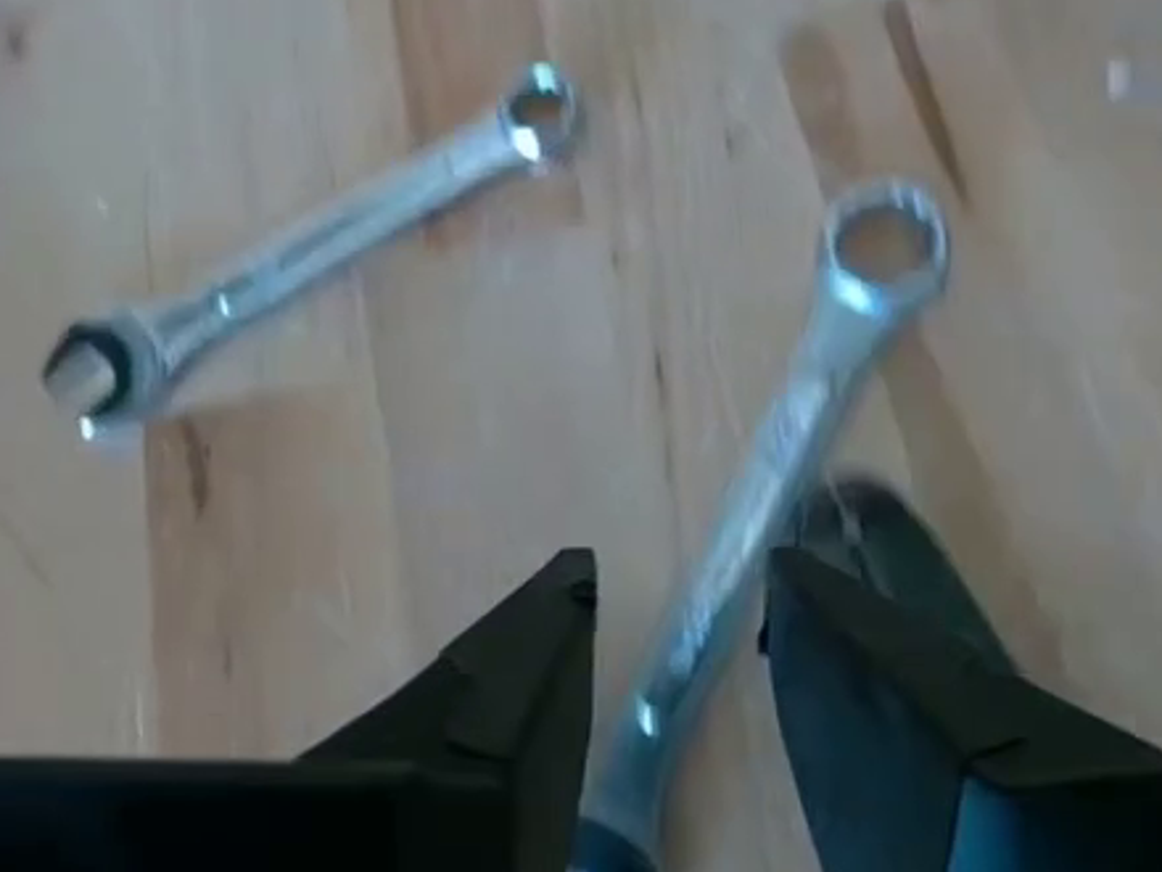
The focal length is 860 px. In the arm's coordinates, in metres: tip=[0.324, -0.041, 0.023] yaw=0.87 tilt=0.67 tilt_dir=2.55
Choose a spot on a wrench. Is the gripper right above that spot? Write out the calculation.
Wrench: at (122, 355)
Spot straight below the gripper: (693, 616)
Error right in the image ≈ -0.103 m
Error up in the image ≈ 0.048 m
Image right, in the arm's axes = (cos(yaw), sin(yaw)) = (cos(0.87), sin(0.87)) = (0.645, 0.764)
Image up, in the arm's axes = (-sin(yaw), cos(yaw)) = (-0.764, 0.645)
Move = error right · image right + error up · image up = -0.103 · (0.645, 0.764) + 0.048 · (-0.764, 0.645) = (-0.103, -0.048) m
New position = tip + move = (0.324, -0.041) + (-0.103, -0.048) = (0.221, -0.089) m
Distance to move = √((-0.103)² + (-0.048)²) = 0.114 m
Lined up (within 0.02 m)? 0.114 ≥ 0.02, so no
